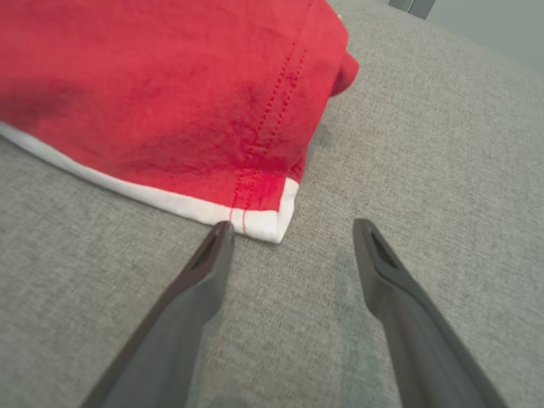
Find which of pixel 475,63 and pixel 471,25 lies farther from the camera.
Pixel 471,25.
Is pixel 1,32 or pixel 508,40 the nearer one?
Pixel 1,32.
Checking: how far is pixel 184,72 from pixel 508,40? Roughly is fine.
629 millimeters.
Determine the additional camera distance of pixel 417,214 over pixel 66,311. Roughly is fine.
37 millimeters.
